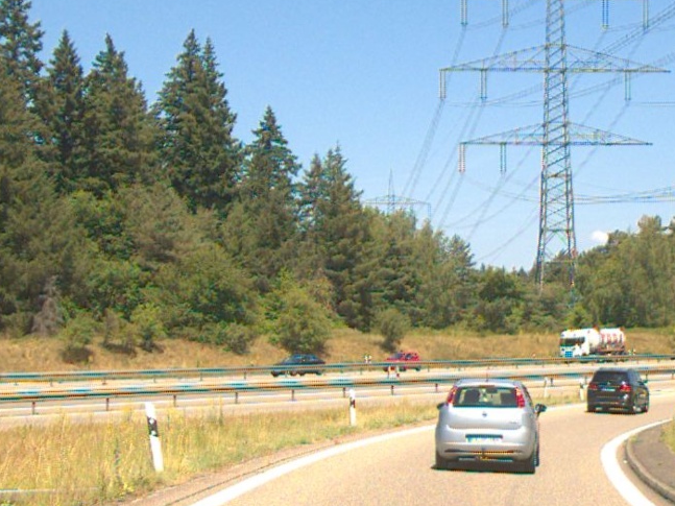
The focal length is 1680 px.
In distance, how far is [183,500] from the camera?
64.8 ft

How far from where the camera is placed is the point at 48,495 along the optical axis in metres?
17.1

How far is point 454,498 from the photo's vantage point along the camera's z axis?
21.1 meters

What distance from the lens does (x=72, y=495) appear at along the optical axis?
60.2 ft

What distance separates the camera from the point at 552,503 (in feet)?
68.0

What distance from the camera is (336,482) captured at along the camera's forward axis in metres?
23.6

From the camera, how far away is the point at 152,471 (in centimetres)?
2271

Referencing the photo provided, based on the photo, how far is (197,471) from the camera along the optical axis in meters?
25.4

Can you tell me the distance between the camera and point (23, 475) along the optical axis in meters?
15.1
